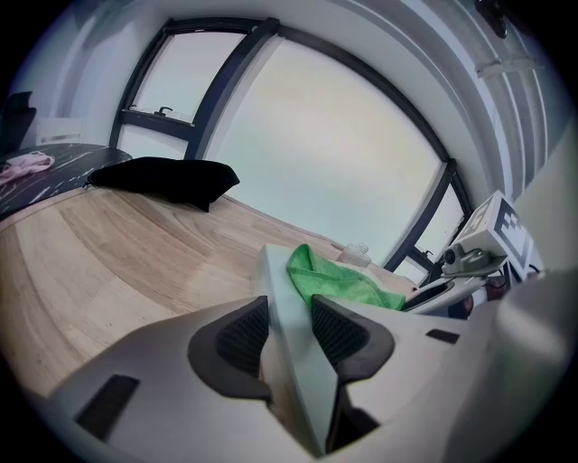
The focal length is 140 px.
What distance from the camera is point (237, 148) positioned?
0.685 m

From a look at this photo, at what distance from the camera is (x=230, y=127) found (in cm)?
63.2

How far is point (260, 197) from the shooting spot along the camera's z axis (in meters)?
0.806

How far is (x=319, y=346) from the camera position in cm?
9.5

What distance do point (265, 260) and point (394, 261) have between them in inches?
47.89

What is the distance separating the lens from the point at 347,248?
0.969 feet

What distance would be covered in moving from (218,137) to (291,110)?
0.445m

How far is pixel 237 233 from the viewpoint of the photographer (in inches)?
10.05

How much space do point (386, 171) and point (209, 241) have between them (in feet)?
3.331

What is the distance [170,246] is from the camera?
0.483 feet

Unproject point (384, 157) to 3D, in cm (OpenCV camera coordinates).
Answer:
(60.5, -47.1, 70.1)

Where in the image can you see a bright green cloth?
(339, 281)

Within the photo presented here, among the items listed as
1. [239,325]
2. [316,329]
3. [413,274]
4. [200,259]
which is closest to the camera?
[239,325]

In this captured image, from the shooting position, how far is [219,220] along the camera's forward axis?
262 millimetres

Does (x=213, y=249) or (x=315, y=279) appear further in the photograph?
(x=213, y=249)

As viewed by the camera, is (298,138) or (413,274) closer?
(298,138)

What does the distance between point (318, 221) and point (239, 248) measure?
711 millimetres

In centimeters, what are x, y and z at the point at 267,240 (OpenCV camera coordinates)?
(-4.6, 2.0, 29.1)
